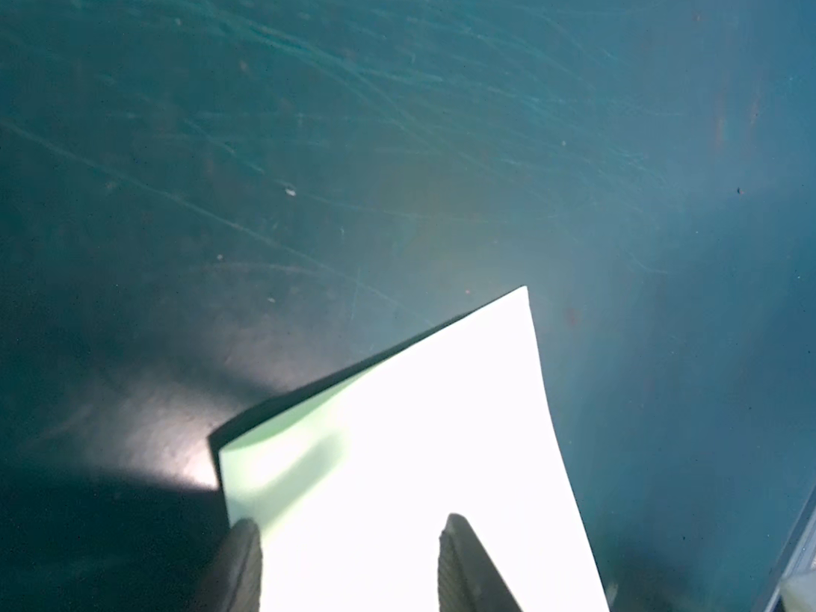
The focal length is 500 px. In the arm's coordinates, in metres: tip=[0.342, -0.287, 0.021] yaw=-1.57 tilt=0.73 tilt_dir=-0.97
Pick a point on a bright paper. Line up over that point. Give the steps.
Bright paper: at (415, 457)
Going straight down, the gripper lands at: (311, 494)
Gap right in the picture ≈ 0.029 m
Gap up in the picture ≈ -0.002 m
Picture right, in the arm's axes = (cos(yaw), sin(yaw)) = (cos(-1.57), sin(-1.57)) = (0.001, -1.000)
Picture up, in the arm's axes = (-sin(yaw), cos(yaw)) = (1.000, 0.001)
Move = gap right × picture right + gap up × picture up = 0.029 × (0.001, -1.000) + (-0.002) × (1.000, 0.001) = (-0.002, -0.029) m
Goal = tip + move = (0.342, -0.287) + (-0.002, -0.029) = (0.340, -0.316) m
Distance to move = √((-0.002)² + (-0.029)²) = 0.029 m
Lined up to begin with (within 0.02 m)? 0.029 ≥ 0.02, so no
